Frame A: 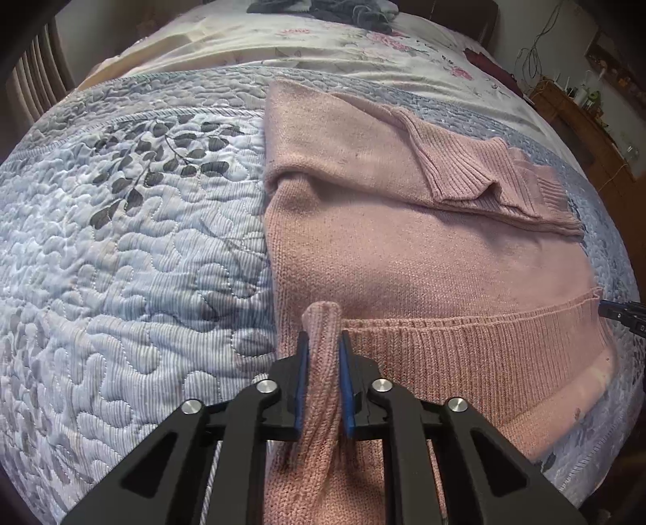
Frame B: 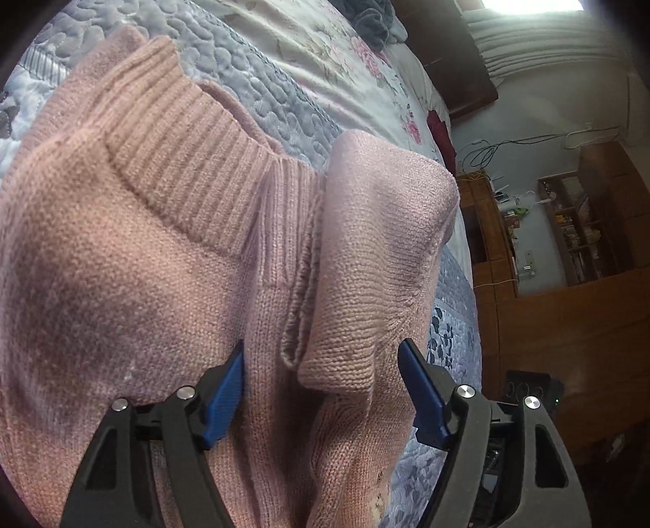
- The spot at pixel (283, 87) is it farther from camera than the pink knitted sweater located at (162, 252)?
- Yes
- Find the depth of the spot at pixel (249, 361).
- Around 0.104 meters
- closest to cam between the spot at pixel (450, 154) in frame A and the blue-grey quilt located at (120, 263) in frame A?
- The blue-grey quilt located at (120, 263) in frame A
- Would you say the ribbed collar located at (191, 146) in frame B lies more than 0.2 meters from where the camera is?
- No
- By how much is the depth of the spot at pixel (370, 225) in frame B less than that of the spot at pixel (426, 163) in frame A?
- 0.097 meters
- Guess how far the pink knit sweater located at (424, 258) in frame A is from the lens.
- Around 0.172 meters
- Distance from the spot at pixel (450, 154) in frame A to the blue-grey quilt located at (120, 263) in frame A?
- Around 0.325 meters
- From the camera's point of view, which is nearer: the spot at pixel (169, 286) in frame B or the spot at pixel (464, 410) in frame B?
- The spot at pixel (464, 410) in frame B
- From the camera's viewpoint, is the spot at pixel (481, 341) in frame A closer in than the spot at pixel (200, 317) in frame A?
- No
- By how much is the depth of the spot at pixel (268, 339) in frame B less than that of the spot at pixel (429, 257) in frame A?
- 0.066 meters
